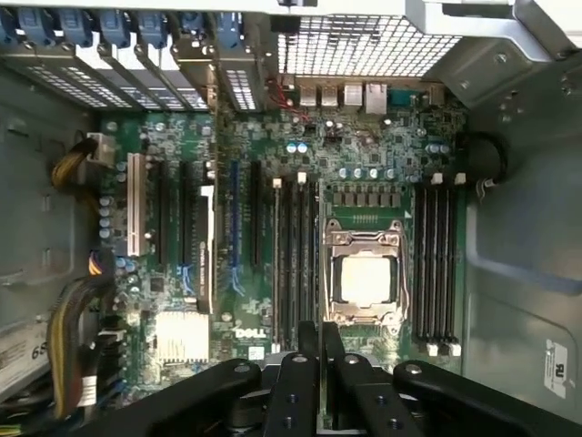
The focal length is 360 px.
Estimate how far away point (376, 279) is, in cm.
31.1
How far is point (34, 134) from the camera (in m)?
0.238
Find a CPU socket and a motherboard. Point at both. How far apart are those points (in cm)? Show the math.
CPU socket: pixel (365, 269), depth ~ 31.1 cm
Motherboard: pixel (247, 225), depth ~ 31.4 cm
Difference in the image plane ~ 10.9 cm
Depth difference = 31.4 - 31.1 = 0.3 cm
Total distance = sqrt(difference in the image plane**2 + depth difference**2) = sqrt(10.9**2 + 0.3**2) = 10.9 cm
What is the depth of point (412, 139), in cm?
31.6
